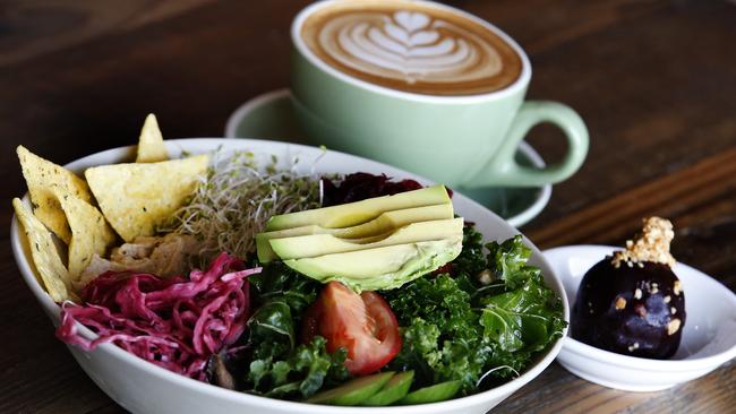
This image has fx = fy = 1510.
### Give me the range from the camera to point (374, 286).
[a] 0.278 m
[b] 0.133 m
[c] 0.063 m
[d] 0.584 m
[d] 0.584 m

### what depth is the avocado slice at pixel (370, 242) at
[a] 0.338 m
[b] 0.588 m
[b] 0.588 m

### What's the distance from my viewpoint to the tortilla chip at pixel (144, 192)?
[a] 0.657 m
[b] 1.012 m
[a] 0.657 m

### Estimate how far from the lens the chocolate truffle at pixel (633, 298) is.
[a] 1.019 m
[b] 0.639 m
[b] 0.639 m

